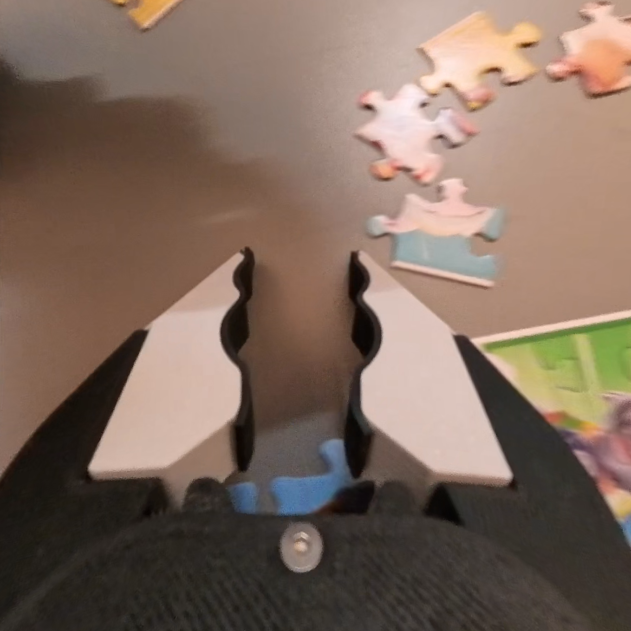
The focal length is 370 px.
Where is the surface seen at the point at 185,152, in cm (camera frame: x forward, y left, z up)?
(17.0, 6.2, 7.8)

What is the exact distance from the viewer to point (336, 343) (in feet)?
0.501

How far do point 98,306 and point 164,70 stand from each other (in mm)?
122

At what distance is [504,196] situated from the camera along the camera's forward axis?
6.00 inches

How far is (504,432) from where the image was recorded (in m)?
0.072

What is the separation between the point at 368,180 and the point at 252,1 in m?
0.116

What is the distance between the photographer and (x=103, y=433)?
6.9 centimetres

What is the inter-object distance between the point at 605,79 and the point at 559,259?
0.263ft

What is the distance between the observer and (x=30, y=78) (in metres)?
0.184

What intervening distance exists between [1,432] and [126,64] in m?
0.185

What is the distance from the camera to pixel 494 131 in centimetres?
15.6

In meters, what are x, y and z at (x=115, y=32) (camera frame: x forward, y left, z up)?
(0.182, 0.106, 0.150)

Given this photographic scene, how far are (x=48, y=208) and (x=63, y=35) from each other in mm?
100

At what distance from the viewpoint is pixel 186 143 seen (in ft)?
0.560

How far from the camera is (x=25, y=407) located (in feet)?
0.535

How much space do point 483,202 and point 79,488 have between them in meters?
0.160

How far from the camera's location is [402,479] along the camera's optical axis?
7.1 cm

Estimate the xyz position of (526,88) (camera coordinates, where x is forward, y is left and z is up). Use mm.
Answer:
(157, -90, 99)
